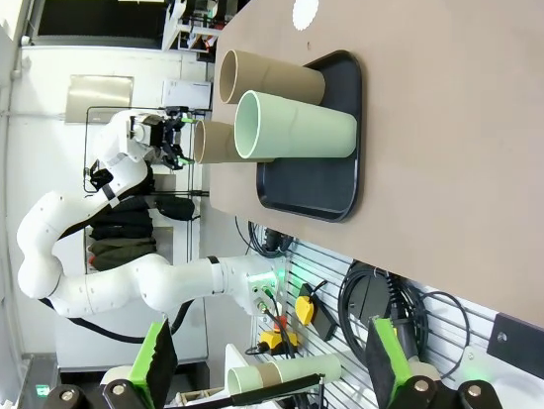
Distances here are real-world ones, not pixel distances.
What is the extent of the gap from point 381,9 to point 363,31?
47 mm

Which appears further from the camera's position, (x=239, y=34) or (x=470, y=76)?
(x=239, y=34)

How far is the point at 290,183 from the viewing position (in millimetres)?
679

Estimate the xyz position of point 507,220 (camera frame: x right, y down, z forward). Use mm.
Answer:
(226, 12, 292)

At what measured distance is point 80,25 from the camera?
12.174 feet

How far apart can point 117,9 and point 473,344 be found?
4.964 metres

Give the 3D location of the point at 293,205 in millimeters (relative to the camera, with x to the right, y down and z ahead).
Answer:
(39, 2, 665)

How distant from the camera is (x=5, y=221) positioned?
335.8cm

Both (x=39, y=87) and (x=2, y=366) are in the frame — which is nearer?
(x=2, y=366)

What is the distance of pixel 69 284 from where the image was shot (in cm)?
84.7

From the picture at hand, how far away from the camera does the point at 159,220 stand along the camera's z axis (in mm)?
4233

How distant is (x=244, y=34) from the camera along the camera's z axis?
2.961 ft

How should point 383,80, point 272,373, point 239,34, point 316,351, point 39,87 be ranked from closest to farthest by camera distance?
point 383,80, point 272,373, point 316,351, point 239,34, point 39,87

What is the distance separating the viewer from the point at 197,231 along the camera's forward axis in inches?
175.07

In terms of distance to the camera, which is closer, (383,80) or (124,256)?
(383,80)

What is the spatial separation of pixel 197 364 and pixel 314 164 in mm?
4857

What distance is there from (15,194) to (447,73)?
4.419 m

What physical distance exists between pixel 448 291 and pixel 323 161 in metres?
0.297

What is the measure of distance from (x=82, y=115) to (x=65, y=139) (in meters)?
0.339

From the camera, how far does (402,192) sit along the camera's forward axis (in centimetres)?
42.4

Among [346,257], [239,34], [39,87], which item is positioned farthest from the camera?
[39,87]

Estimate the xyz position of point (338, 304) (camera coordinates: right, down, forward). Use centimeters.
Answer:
(14.2, 21.0, 73.2)

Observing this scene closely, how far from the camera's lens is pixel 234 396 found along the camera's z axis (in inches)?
23.84
